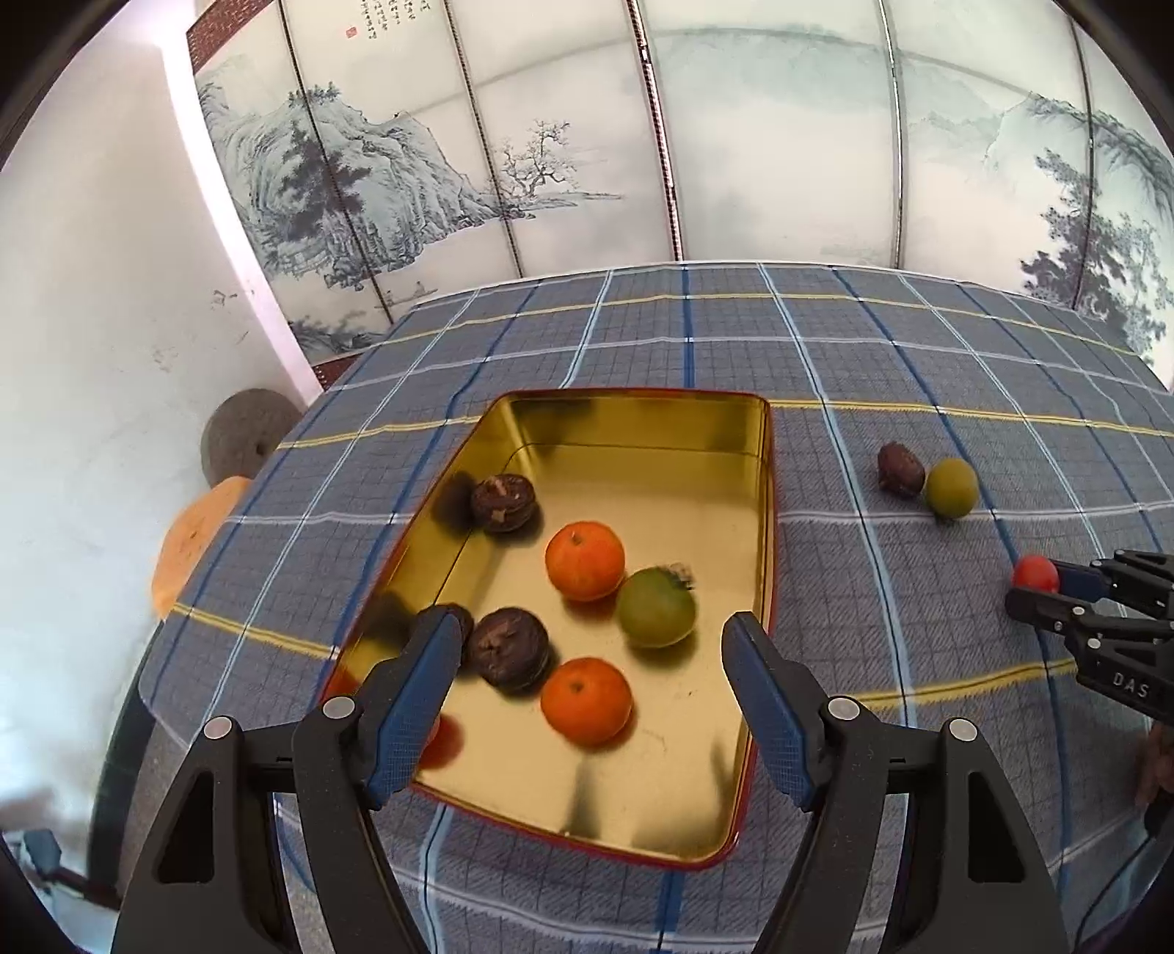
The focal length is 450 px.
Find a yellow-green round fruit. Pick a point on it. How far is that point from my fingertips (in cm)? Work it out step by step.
Where the fingertips would meet: at (587, 614), depth: about 13.1 cm
Yellow-green round fruit: at (654, 604), depth: about 18.8 cm
Forward = object depth - fingertip depth = 18.8 - 13.1 = 5.7 cm
Right of the fingertips: about 2.8 cm
Down from the fingertips: about 1.1 cm
Distance = sqrt(forward^2 + right^2 + down^2) = sqrt(5.7^2 + 2.8^2 + 1.1^2) = 6.4 cm
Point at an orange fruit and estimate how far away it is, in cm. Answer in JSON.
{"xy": [585, 700], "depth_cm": 16.5}
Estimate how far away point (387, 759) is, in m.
0.064
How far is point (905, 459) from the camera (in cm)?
22.0
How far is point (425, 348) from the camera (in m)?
0.511
